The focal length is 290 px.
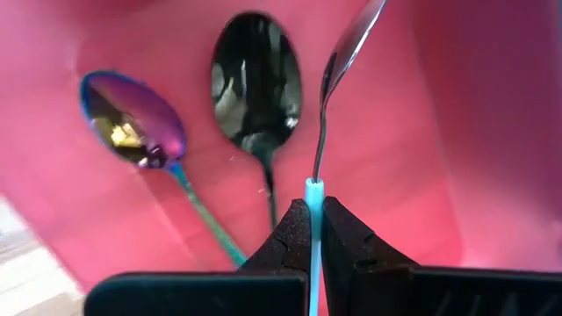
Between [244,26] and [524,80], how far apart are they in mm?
122

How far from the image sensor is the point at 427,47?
155mm

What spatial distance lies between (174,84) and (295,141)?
68 millimetres

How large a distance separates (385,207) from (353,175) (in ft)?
0.11

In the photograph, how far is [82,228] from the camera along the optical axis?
145mm

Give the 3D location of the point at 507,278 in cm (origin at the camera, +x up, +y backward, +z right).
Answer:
(-1.5, -3.5, 2.8)

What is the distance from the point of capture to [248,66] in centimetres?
12.1

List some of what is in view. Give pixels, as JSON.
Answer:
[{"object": "spoon", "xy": [338, 79]}]

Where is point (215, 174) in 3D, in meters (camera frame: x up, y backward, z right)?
(-0.007, -0.152, -0.036)

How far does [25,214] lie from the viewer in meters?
0.14

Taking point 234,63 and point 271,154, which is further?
point 271,154

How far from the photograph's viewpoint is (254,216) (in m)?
0.16

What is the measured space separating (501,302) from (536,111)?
126mm

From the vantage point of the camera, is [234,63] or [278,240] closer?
[278,240]

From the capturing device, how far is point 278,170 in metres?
0.16

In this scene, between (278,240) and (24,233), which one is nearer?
(278,240)

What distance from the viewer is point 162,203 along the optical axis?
5.91 inches

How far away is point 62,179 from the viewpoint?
138 mm
